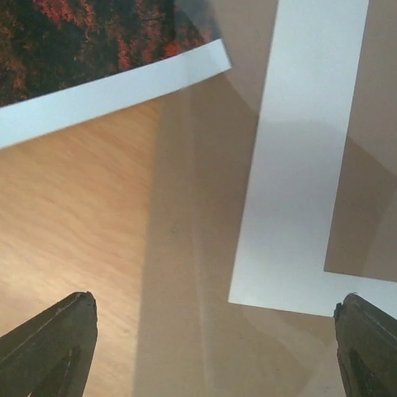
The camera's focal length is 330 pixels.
**Question:** The brown backing board at (200,248) or the spot at (354,315): which one is nearer the camera?
[a] the spot at (354,315) [b] the brown backing board at (200,248)
**Answer:** a

**Question:** The spot at (314,192) or the spot at (14,98): which one is nearer the camera?
[a] the spot at (314,192) [b] the spot at (14,98)
**Answer:** b

**Question:** What's the distance between the spot at (275,381) and the brown backing board at (200,248)?
[a] 34 centimeters [b] 9 centimeters [c] 66 centimeters [d] 17 centimeters
**Answer:** b

**Question:** From where this photo was taken, how far away is the spot at (237,73)?
[a] 9 centimeters [b] 36 centimeters [c] 18 centimeters
**Answer:** c

**Question:** Let me know the depth of the spot at (76,25).
[a] 9 centimeters [b] 30 centimeters [c] 16 centimeters [d] 56 centimeters
**Answer:** c

**Question:** depth from camera for the spot at (275,381)
[a] 18 centimeters [b] 39 centimeters
**Answer:** a

**Question:** How far do you reckon the spot at (354,315) is from the spot at (314,192)?
[a] 17 centimeters [b] 11 centimeters
**Answer:** b

